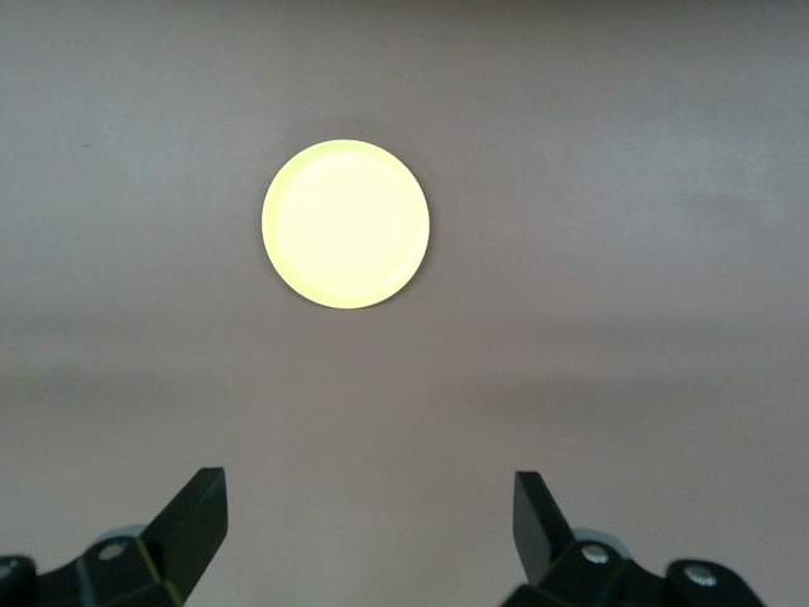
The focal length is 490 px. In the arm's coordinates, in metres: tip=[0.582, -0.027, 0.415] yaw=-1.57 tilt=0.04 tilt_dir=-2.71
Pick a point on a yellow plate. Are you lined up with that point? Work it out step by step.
Yellow plate: pixel (344, 218)
Going straight down, the gripper lands at: (389, 303)
Offset right in the picture ~ -0.048 m
Offset up in the picture ~ 0.099 m
Picture right, in the arm's axes = (cos(yaw), sin(yaw)) = (cos(-1.57), sin(-1.57)) = (0.001, -1.000)
Picture up, in the arm's axes = (-sin(yaw), cos(yaw)) = (1.000, 0.001)
Move = offset right * picture right + offset up * picture up = -0.048 * (0.001, -1.000) + 0.099 * (1.000, 0.001) = (0.099, 0.048) m
Goal = tip + move = (0.582, -0.027) + (0.099, 0.048) = (0.681, 0.021) m
Length of the move = sqrt(0.099**2 + 0.048**2) = 0.110 m
Lined up (within 0.02 m)? 0.110 >= 0.02, so no
